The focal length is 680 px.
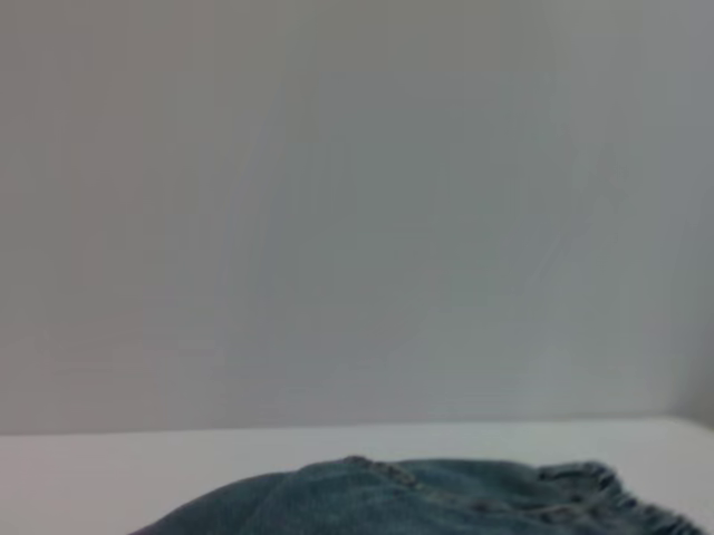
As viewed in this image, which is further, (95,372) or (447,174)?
(447,174)

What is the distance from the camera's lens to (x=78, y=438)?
1.277 feet

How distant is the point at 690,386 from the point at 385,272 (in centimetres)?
45.9

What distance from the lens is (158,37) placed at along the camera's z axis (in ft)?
1.176

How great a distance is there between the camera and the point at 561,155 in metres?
0.552

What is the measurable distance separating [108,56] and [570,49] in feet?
1.142

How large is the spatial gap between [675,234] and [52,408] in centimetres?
57.1

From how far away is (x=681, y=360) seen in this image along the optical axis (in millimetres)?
733

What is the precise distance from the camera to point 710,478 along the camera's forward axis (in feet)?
1.892

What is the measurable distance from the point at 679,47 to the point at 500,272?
0.261 metres

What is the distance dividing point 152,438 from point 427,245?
9.07 inches

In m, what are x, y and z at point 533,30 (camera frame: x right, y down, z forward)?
(0.135, -0.176, 0.501)

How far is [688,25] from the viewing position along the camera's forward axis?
596 millimetres

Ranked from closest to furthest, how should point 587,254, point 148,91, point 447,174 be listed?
point 148,91 → point 447,174 → point 587,254

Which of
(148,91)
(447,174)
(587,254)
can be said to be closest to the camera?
(148,91)

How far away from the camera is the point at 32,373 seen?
0.372 metres

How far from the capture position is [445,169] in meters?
0.489

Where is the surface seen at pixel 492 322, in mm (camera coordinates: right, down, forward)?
(118, 43, 560)

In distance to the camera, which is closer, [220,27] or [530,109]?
[220,27]

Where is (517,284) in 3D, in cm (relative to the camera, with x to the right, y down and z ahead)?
(13.9, 1.2, 56.4)

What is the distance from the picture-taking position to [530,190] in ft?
1.784

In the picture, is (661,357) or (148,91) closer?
(148,91)

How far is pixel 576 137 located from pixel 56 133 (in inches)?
15.55
